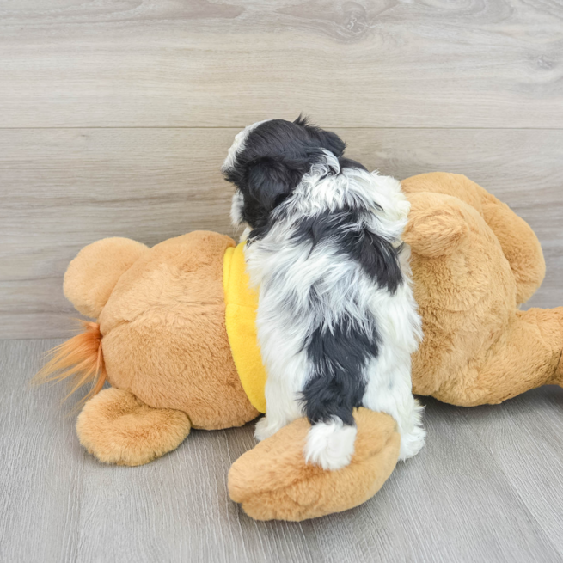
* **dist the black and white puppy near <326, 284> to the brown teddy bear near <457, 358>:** 171 mm
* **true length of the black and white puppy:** 261 mm
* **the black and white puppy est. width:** 117 mm
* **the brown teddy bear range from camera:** 665 mm
